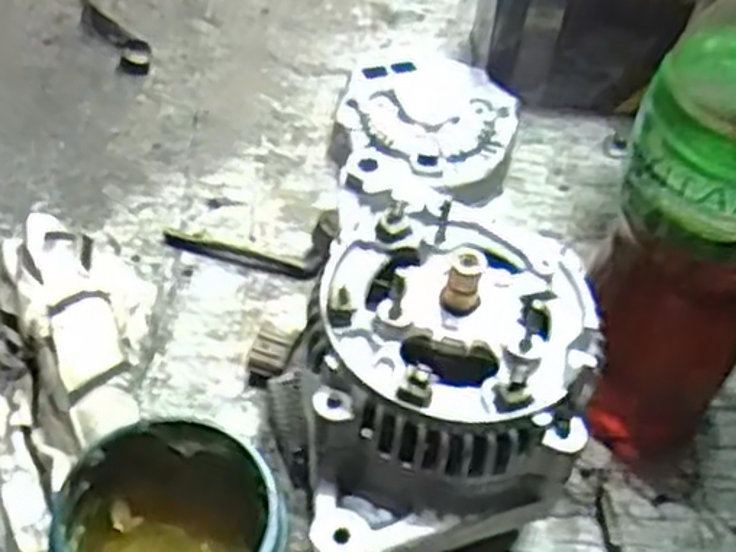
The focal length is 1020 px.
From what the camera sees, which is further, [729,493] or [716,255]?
[729,493]

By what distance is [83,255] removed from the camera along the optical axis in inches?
21.37

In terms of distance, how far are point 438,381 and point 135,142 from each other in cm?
33.7

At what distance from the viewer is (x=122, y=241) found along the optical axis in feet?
1.943

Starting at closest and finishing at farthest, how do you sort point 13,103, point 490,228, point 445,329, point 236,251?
point 445,329, point 490,228, point 236,251, point 13,103

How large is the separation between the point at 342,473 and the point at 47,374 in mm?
168

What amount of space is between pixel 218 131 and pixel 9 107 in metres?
0.139

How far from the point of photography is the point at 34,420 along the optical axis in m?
0.500

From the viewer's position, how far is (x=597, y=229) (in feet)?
2.122

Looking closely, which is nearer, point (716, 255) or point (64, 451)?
point (716, 255)

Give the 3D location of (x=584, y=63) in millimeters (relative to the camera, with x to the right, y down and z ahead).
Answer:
(138, -136, 663)

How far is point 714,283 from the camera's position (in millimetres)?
446

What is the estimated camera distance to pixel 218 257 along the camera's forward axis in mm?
592

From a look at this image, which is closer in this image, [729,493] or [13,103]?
[729,493]

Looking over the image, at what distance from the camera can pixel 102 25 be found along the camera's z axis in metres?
0.708

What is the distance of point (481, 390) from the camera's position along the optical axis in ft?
1.269

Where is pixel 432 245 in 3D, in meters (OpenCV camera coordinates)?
(0.026, -0.013, 0.422)

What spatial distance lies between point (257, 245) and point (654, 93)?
264mm

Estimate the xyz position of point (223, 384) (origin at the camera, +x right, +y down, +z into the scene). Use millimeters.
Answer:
(-77, 58, 537)

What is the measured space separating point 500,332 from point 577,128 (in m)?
0.317

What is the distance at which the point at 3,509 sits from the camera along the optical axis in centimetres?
47.5

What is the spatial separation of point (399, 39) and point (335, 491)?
0.409 meters

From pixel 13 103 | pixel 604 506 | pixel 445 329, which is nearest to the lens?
pixel 445 329
